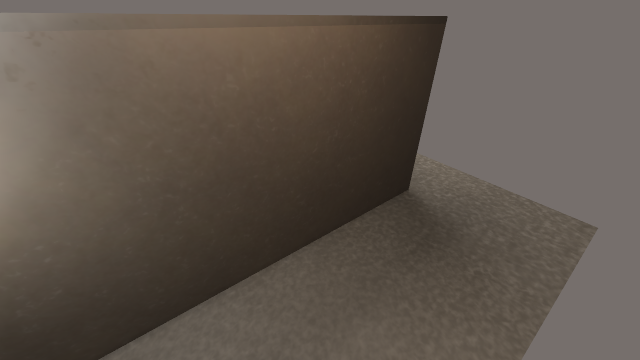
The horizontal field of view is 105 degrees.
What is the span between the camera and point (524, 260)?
2.041 metres

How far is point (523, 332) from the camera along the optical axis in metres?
1.571

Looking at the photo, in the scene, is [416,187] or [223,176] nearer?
[223,176]

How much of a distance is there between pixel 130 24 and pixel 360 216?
85.19 inches

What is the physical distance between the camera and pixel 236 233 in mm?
1668

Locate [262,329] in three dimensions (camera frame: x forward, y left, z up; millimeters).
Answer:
(1597, 371, -964)

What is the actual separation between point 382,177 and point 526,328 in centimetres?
148.6

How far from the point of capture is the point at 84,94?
0.942 meters

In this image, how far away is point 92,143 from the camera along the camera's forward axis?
101.9 centimetres

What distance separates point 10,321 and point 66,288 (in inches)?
8.71

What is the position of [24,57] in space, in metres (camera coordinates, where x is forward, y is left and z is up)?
(0.820, 0.978, 0.406)

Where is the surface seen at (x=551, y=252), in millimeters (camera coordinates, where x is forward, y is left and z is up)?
(2109, -1972, -617)

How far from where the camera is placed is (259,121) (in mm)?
1417

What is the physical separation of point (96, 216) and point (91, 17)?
818mm

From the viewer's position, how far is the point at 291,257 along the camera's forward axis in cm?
208.3

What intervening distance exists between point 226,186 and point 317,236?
1.043 metres

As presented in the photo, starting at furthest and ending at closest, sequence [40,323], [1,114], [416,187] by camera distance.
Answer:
1. [416,187]
2. [40,323]
3. [1,114]

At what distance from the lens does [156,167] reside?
1.200 m

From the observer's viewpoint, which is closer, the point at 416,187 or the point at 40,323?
the point at 40,323

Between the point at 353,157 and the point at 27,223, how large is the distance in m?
1.839

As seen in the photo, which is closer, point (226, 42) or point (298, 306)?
point (226, 42)

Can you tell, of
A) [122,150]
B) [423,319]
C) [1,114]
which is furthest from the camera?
[423,319]

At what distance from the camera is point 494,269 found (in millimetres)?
1969
